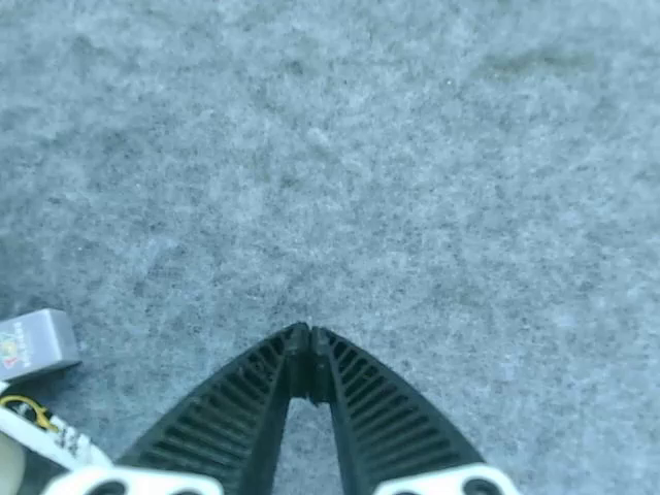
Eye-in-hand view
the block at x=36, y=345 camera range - 5.0 inches
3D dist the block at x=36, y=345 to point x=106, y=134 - 2.7 inches
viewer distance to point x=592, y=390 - 5.1 inches
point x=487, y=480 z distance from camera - 2.9 inches
